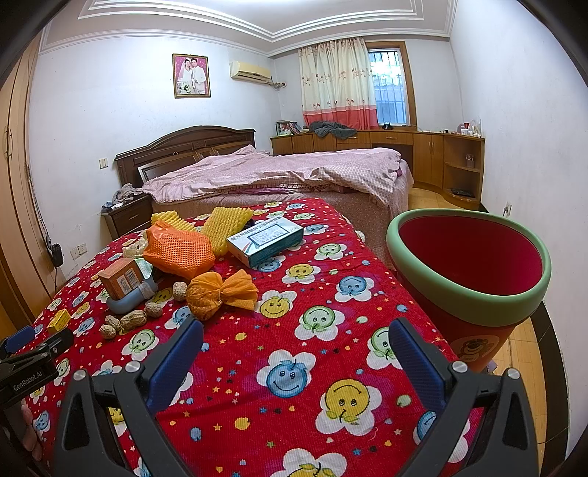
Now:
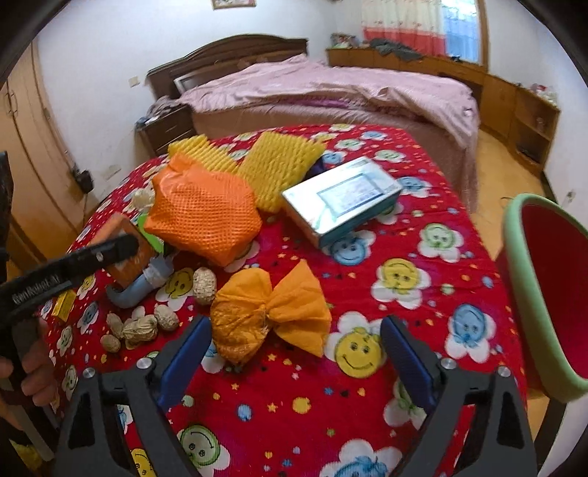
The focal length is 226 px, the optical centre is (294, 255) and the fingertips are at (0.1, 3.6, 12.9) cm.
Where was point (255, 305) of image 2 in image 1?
[214, 288]
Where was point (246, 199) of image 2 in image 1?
[205, 243]
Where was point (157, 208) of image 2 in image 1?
[151, 246]
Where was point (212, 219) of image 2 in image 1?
[185, 253]
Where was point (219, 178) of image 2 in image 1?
[188, 233]
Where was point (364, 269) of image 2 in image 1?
[277, 272]
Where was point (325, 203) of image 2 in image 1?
[252, 241]
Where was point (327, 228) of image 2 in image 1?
[253, 252]
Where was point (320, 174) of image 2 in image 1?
[250, 227]
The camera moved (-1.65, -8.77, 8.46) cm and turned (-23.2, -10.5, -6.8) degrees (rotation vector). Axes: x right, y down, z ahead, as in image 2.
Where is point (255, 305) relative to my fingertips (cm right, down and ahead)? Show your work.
In image 1: (214, 288)
Lens distortion: small
With the camera's turn undone = (214, 288) rotated by (23.2, 10.5, 6.8) degrees = (259, 188)
Parallax in y = 188 - 305 = -117 px
Pixels from centre = 188 - 255 = -67 px
Depth = (focal length · move down - pixels from centre · move ahead) / parallax = (226 · (-8.77) - (-67) · 8.46) / (-117) = (-1982.02 - (-566.82)) / (-117) = -1415.2 / (-117) = 12.1 cm
Right of the camera ≈ -2.2 cm
Down from the camera ≈ 2.8 cm
From the fingertips = (right, down, depth) - fingertips = (-2.2, 2.8, 12.1) - (0.1, 3.6, 12.9) = (-2.3, -0.8, -0.8) cm
Is that point where the fingertips would close? maybe
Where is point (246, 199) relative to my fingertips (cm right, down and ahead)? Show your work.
In image 1: (205, 243)
Lens distortion: small
With the camera's turn undone = (205, 243) rotated by (23.2, 10.5, 6.8) degrees = (251, 138)
Parallax in y = 138 - 199 = -61 px
Pixels from centre = 138 - 255 = -117 px
Depth = (focal length · move down - pixels from centre · move ahead) / parallax = (226 · (-8.77) - (-117) · 8.46) / (-61) = (-1982.02 - (-989.82)) / (-61) = -992.2 / (-61) = 16.3 cm
Right of the camera ≈ -3.6 cm
Down from the camera ≈ -4.2 cm
From the fingertips = (right, down, depth) - fingertips = (-3.6, -4.2, 16.3) - (0.1, 3.6, 12.9) = (-3.7, -7.8, 3.4) cm
Is that point where the fingertips would close? no
